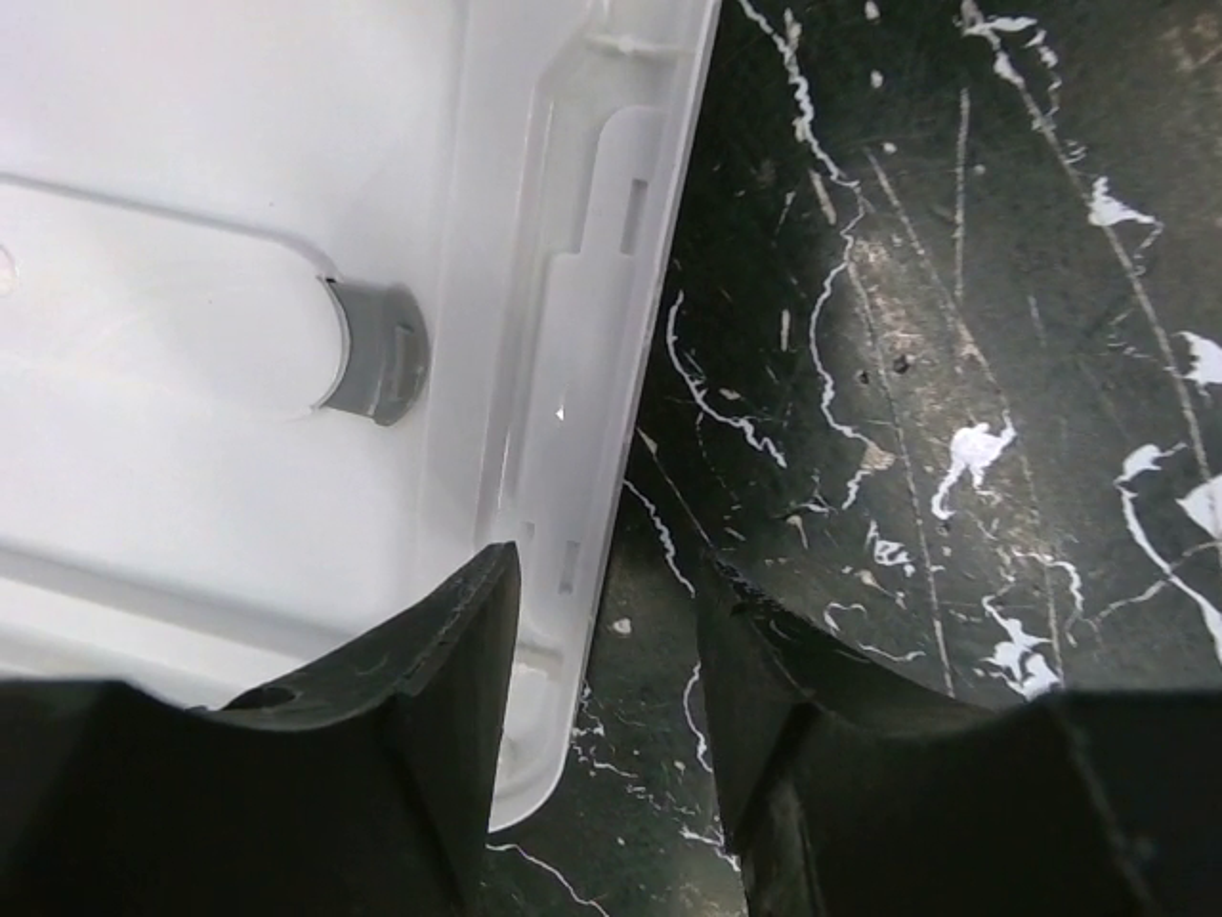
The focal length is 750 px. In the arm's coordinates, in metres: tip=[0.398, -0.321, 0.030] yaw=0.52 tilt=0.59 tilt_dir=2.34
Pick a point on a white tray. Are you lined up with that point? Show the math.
White tray: at (210, 157)
Spot straight below the gripper: (609, 548)
Error right in the image ≈ -0.081 m
Error up in the image ≈ 0.076 m
Image right, in the arm's axes = (cos(yaw), sin(yaw)) = (cos(0.52), sin(0.52)) = (0.868, 0.497)
Image up, in the arm's axes = (-sin(yaw), cos(yaw)) = (-0.497, 0.868)
Move = error right × image right + error up × image up = -0.081 × (0.868, 0.497) + 0.076 × (-0.497, 0.868) = (-0.108, 0.026) m
Target = tip + move = (0.398, -0.321) + (-0.108, 0.026) = (0.290, -0.295) m
Distance to move = √((-0.108)² + 0.026²) = 0.111 m
Lined up (within 0.02 m)? 0.111 ≥ 0.02, so no
